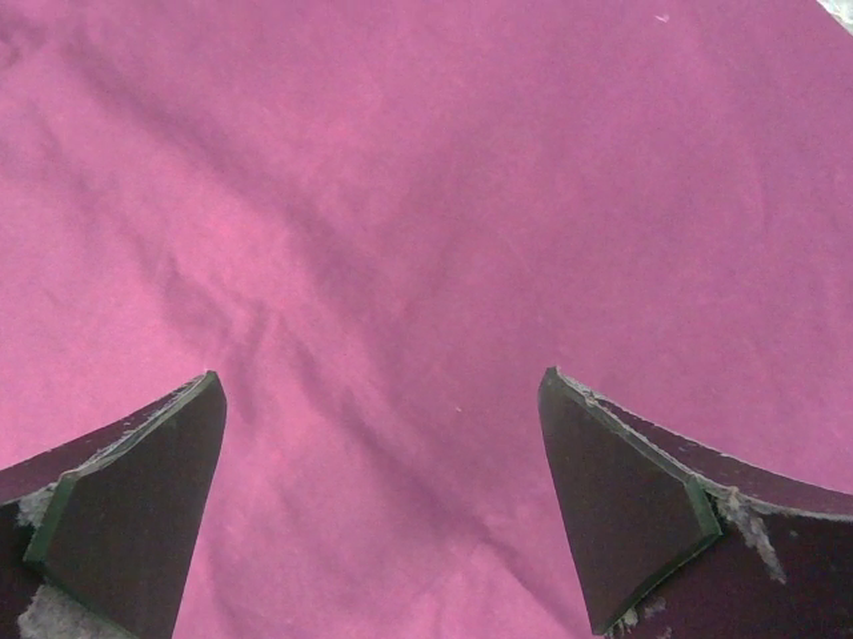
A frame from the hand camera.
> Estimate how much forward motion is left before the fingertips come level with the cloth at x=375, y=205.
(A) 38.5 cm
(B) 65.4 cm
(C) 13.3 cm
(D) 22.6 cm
C
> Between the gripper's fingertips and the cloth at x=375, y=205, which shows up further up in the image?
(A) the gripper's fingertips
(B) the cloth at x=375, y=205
B
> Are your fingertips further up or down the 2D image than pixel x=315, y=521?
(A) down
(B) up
B
